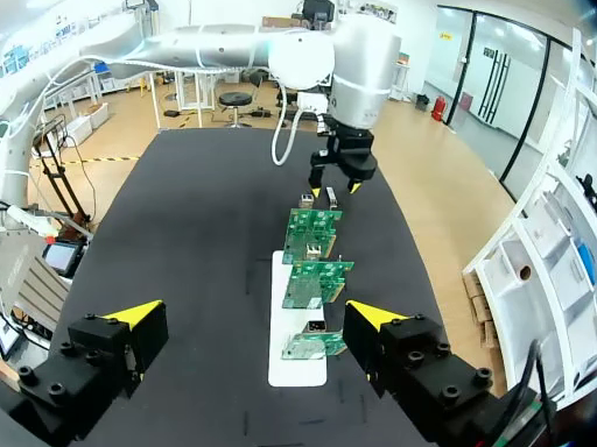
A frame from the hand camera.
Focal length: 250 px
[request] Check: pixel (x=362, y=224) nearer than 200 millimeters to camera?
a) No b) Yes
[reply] a
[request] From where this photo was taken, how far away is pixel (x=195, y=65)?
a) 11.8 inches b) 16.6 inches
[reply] a
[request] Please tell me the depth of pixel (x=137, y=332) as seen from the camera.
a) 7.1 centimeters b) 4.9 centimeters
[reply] a
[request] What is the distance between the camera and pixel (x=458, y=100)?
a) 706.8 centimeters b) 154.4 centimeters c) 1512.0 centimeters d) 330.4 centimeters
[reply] d
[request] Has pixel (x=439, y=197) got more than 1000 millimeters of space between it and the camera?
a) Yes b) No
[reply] a
